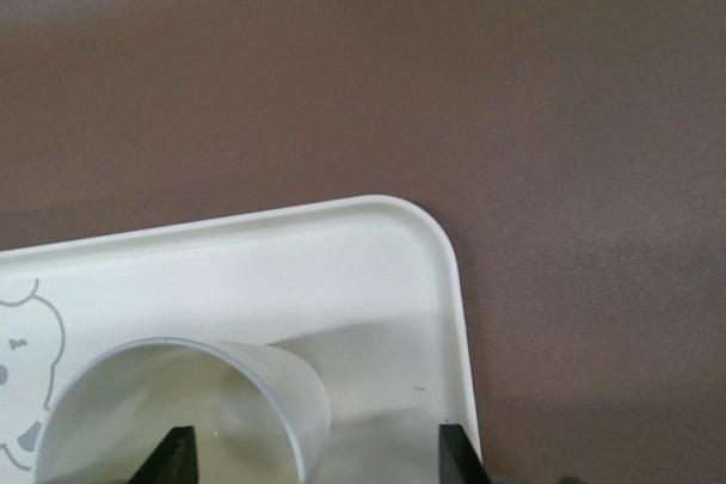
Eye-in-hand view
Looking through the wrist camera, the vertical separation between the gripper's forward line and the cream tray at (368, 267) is 56 millimetres up.
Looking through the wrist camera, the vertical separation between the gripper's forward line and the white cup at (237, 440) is 19 millimetres down.
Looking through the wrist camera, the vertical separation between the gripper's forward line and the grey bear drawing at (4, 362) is 7 millimetres up.
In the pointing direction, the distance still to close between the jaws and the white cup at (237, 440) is 35 millimetres.
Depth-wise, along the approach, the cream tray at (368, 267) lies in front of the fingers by 37 millimetres.
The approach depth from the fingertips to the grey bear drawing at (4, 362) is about 62 millimetres.
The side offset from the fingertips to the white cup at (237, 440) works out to 37 millimetres left.
